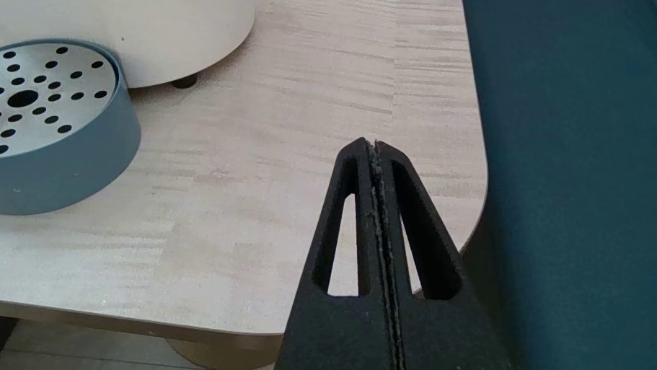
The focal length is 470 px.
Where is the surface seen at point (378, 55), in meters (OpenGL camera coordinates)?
(0.042, 0.109, -0.391)

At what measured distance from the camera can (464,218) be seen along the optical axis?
286 millimetres

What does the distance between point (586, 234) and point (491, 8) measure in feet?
1.99

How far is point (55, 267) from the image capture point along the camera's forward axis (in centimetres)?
26.4

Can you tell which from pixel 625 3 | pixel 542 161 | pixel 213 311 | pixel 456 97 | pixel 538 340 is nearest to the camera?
pixel 213 311

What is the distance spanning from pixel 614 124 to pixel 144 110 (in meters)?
0.74

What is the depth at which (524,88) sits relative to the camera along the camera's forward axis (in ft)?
2.73

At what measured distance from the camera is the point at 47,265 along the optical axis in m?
0.26

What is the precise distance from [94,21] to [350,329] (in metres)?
0.32

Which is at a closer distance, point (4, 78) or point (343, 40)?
point (4, 78)

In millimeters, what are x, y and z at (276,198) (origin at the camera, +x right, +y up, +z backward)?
(-33, -9, -294)

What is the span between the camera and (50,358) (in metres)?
1.00

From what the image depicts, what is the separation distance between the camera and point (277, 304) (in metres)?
0.25

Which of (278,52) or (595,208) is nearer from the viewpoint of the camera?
(278,52)

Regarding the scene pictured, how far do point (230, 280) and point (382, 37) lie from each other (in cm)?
25.8

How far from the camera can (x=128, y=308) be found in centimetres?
24.8

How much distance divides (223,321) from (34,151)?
0.14 meters

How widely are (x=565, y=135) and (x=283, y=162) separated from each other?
1.984 feet

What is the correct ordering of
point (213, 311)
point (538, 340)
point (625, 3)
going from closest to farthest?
point (213, 311), point (538, 340), point (625, 3)

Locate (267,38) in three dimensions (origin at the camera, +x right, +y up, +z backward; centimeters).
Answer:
(-5.5, 13.1, -41.7)

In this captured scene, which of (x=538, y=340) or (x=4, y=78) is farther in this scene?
(x=538, y=340)

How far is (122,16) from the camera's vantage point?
12.37 inches

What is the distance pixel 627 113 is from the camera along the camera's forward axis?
787 millimetres
